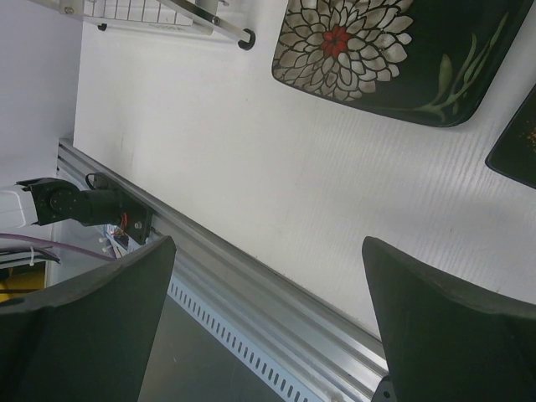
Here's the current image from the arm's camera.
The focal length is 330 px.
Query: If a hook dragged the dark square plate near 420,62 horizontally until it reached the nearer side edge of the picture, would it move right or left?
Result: right
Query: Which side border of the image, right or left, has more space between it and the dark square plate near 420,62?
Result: left
